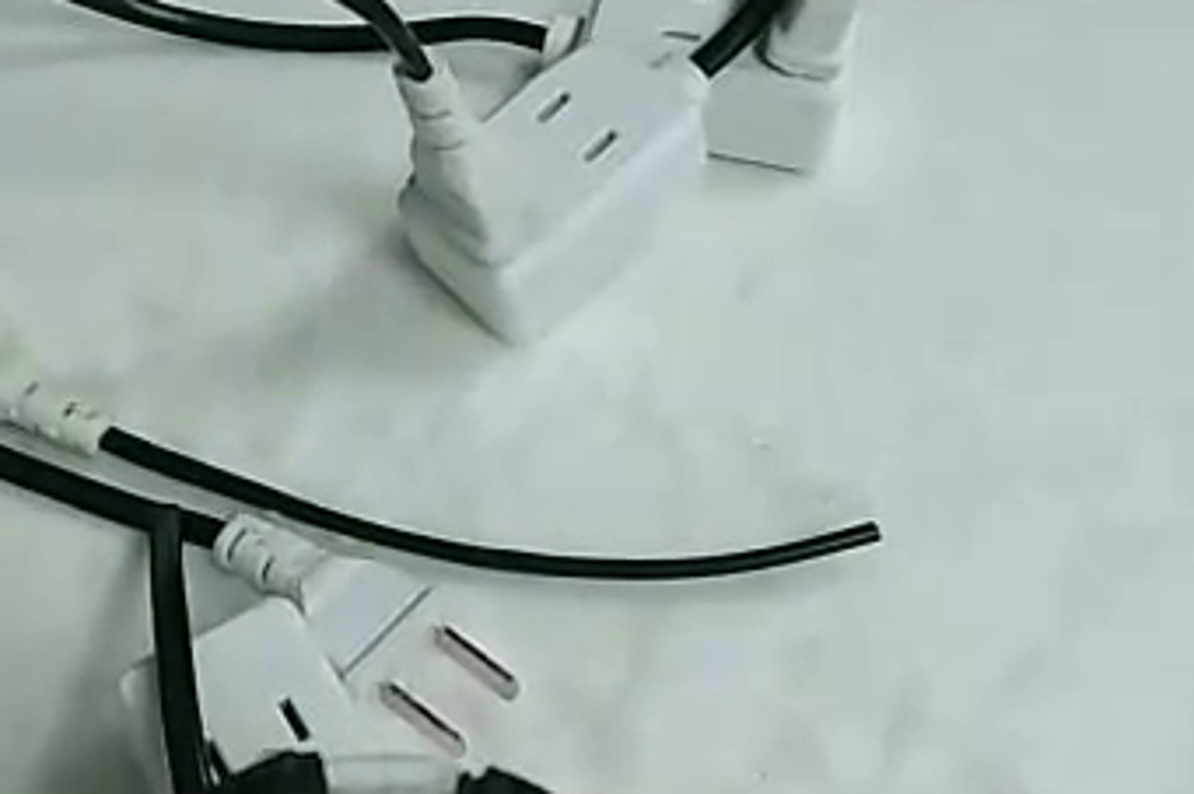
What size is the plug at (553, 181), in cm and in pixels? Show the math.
Real size ≈ 4.4 cm
Edge pixels: (553, 64), (553, 323)
Apparent size = 323 − 64 = 259 px
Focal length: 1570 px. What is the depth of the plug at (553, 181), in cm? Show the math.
Distance from the camera = focal length × real size ÷ apparent size = 1570 × 4.4 ÷ 259 = 26.7 cm
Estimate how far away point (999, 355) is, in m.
0.27
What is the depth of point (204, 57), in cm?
30.5
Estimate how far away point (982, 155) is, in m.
0.29
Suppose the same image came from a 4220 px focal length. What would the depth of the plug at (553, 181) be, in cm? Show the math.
Distance from the camera = focal length × real size ÷ apparent size = 4220 × 4.4 ÷ 259 = 71.7 cm
